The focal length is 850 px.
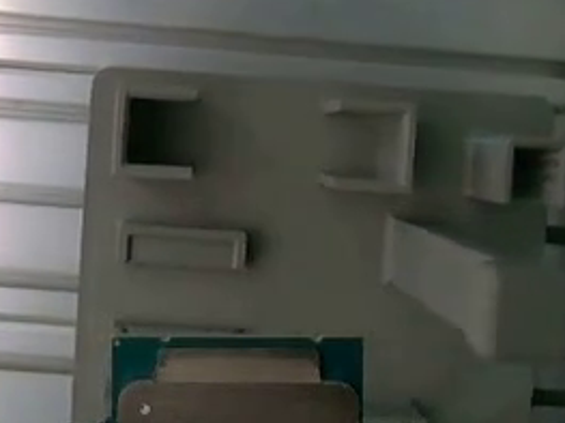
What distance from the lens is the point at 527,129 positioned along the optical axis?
1.351 feet

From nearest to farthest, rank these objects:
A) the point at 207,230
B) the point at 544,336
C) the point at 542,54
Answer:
the point at 544,336, the point at 207,230, the point at 542,54

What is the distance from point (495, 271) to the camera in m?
0.273

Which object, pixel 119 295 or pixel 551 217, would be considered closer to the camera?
pixel 119 295

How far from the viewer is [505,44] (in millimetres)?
410

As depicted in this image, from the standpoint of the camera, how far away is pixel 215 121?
0.389 m

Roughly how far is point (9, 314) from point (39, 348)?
0.022 m

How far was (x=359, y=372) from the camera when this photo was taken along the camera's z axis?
16.3 cm

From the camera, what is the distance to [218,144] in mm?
391

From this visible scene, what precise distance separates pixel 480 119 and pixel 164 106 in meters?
0.148

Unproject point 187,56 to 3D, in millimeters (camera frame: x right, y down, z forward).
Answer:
(-44, -72, 389)

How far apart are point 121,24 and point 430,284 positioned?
0.588ft

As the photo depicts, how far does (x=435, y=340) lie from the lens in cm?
41.7

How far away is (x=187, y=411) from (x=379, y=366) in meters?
0.278

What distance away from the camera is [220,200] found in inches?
15.50

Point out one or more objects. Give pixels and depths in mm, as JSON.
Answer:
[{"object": "fixture tray", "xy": [250, 177], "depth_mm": 394}]

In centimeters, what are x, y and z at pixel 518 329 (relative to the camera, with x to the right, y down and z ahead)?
(7.1, 3.5, 27.3)

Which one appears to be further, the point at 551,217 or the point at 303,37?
the point at 551,217
